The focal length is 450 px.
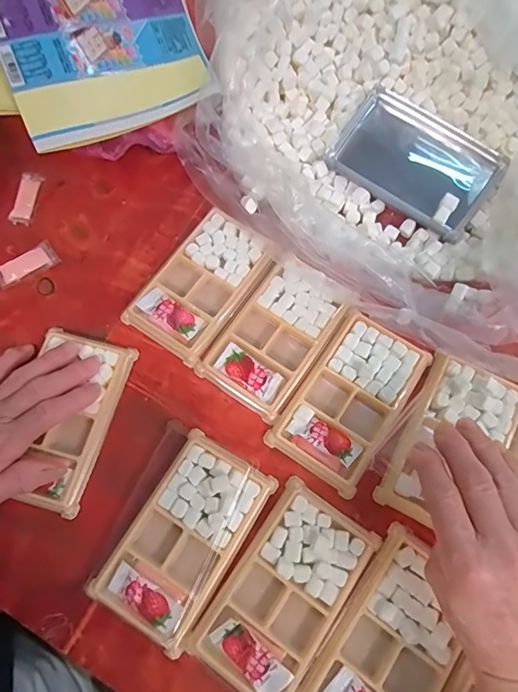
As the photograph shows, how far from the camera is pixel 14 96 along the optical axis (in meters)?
0.389

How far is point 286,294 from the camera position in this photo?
0.396 m

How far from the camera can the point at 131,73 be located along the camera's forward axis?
1.383 ft

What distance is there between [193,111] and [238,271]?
0.156 metres

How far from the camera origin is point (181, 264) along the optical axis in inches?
16.14

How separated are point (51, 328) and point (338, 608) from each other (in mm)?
321

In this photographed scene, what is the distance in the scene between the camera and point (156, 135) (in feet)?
1.424

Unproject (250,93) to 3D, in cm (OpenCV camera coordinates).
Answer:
(-0.8, -23.8, 42.6)

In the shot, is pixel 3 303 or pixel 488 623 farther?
pixel 3 303

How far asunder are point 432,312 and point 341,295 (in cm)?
7.9

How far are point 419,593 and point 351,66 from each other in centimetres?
45.9

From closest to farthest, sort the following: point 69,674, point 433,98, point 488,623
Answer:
1. point 488,623
2. point 69,674
3. point 433,98

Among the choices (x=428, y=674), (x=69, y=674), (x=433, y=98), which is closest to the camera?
(x=428, y=674)

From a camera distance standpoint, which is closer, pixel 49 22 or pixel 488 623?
pixel 488 623

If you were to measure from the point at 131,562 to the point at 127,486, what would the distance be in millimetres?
54

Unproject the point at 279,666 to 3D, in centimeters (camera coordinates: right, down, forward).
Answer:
(1.4, 21.4, 30.3)

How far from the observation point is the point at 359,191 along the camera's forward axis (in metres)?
0.422

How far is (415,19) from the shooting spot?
1.359 ft

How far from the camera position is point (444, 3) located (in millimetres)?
404

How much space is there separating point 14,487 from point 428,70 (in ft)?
1.666

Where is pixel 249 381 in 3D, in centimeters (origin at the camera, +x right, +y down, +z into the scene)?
(-0.8, 2.9, 37.0)

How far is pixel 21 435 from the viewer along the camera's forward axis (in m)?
0.331

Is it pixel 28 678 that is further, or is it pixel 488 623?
pixel 28 678
